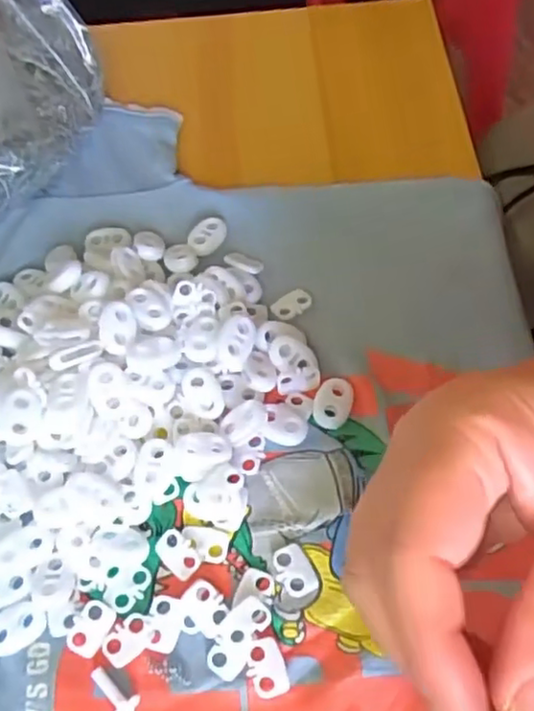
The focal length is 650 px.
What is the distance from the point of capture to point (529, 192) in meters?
0.64

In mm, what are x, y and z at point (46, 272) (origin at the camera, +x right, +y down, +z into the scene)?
(-103, -39, 306)

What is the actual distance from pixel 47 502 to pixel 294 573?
9.5cm

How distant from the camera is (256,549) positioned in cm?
24.0

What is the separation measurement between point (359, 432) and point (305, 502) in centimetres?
3.8

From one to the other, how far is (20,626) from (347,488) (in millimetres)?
130

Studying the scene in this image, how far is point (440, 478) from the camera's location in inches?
5.91

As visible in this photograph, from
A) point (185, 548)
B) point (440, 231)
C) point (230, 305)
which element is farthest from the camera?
point (440, 231)

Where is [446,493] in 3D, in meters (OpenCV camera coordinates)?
(0.041, 0.032, 0.149)

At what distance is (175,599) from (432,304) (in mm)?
168

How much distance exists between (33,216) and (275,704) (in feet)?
0.82

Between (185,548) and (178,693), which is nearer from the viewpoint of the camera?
(178,693)

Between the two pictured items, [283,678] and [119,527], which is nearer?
[283,678]

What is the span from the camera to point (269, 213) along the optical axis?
32.5cm

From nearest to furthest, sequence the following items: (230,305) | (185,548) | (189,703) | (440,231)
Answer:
(189,703) → (185,548) → (230,305) → (440,231)

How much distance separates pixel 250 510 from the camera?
9.84 inches

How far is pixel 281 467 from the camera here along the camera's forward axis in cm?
25.7

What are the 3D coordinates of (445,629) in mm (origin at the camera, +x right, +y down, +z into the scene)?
(39, 59, 139)

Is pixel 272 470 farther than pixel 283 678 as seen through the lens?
Yes

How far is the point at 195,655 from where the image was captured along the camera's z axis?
0.22m

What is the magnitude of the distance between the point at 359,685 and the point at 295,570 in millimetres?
44

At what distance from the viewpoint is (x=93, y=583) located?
0.759 ft

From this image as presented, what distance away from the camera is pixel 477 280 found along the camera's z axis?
0.995 feet
